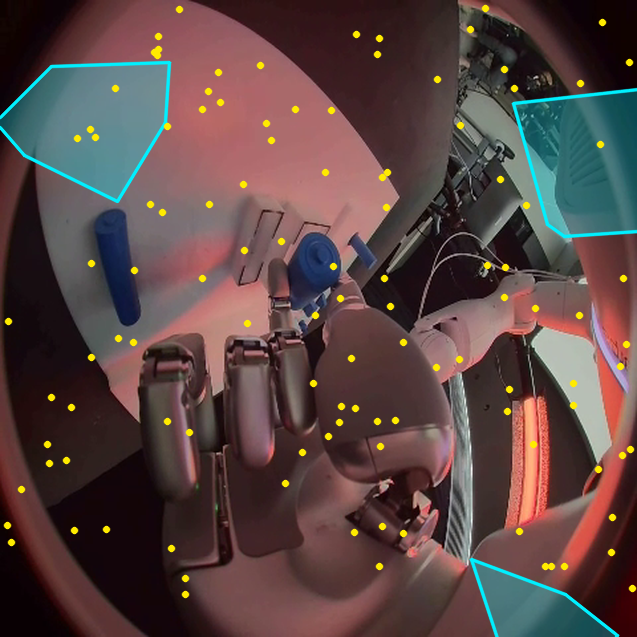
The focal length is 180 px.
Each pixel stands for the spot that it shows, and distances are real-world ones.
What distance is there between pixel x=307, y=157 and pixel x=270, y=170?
roughly 2.9 cm
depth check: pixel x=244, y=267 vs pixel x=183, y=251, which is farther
Pixel x=244, y=267 lies farther out.
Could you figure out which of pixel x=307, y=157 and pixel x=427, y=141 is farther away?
Pixel x=427, y=141 is further.
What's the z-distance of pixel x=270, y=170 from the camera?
The camera is 9.1 cm from pixel x=270, y=170.
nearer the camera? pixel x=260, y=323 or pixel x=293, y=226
It looks like pixel x=293, y=226 is nearer.
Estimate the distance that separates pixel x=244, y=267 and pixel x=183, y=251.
That's roughly 4.4 cm.
